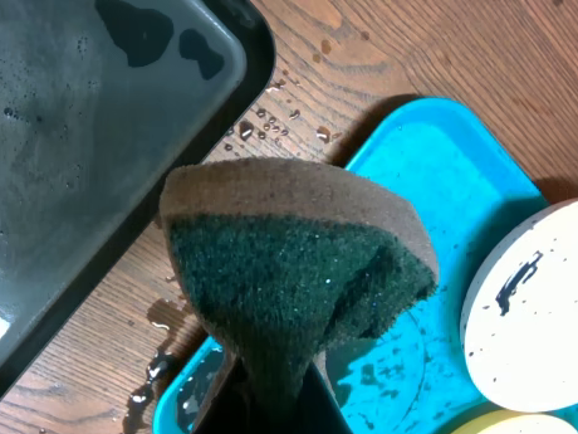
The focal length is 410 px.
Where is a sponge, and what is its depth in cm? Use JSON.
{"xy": [302, 253], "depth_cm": 6.9}
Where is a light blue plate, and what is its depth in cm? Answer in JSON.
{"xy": [430, 155], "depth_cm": 27.3}
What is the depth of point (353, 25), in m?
0.242
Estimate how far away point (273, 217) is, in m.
0.068
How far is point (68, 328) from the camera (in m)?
0.245
